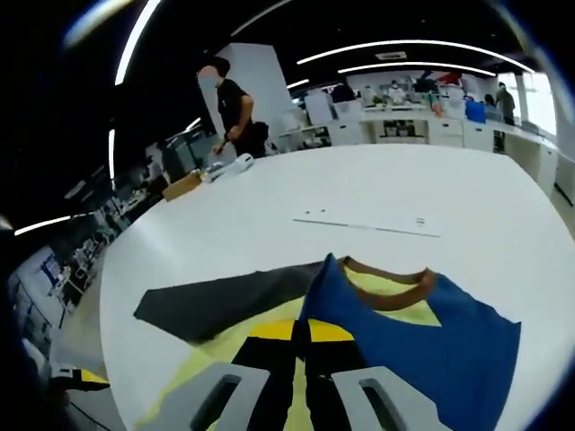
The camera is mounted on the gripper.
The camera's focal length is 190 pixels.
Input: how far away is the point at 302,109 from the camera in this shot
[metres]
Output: 2.196 m
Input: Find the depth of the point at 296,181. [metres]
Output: 0.589 m
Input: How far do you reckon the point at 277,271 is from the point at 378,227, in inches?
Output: 7.3 in
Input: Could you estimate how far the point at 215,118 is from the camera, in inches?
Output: 110.7 in
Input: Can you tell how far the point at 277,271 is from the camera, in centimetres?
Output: 28.6 cm
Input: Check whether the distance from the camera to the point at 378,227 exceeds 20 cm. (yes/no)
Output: yes
